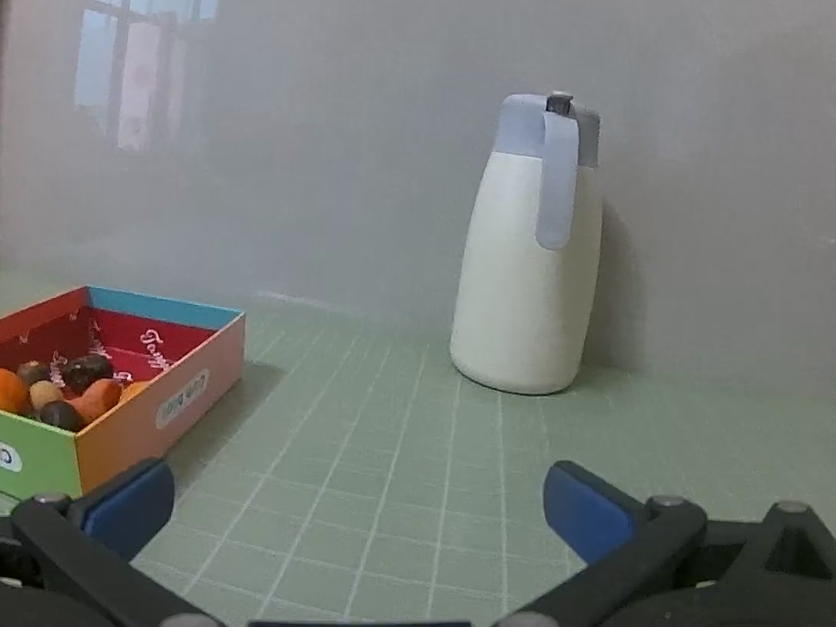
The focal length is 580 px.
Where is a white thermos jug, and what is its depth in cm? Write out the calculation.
Pixel: (526, 350)
Endpoints: (468, 232), (599, 252)
Size in pixels = sqrt((599 - 468)^2 + (252 - 232)^2) = 133 px
True size ≈ 12.0 cm
Depth = focal length * true size / size in pixels = 580 * 12.0 / 133 = 52.3 cm
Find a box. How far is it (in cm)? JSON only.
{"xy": [153, 332], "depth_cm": 48.7}
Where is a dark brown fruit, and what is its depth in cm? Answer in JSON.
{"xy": [64, 409], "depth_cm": 31.6}
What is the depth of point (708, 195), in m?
0.531
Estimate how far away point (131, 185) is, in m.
0.685
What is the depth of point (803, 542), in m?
0.068
